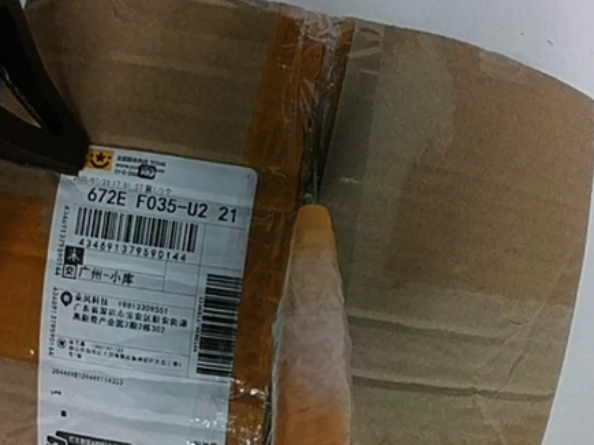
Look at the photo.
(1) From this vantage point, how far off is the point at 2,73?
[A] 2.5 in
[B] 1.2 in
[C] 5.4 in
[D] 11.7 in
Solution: C
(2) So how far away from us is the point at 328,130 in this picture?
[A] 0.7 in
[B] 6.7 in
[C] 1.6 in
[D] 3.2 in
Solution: B
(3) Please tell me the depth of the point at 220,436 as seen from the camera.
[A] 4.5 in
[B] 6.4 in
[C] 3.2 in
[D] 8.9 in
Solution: B
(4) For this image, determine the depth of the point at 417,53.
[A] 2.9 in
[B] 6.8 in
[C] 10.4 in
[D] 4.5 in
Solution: B
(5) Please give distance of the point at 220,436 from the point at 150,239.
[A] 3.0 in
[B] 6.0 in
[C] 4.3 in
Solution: A
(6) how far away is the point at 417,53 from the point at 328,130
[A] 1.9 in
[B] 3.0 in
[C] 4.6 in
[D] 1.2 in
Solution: A
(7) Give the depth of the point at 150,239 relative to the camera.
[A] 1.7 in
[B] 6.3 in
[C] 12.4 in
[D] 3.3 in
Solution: B
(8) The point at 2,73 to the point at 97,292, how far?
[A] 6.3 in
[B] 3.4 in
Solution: B
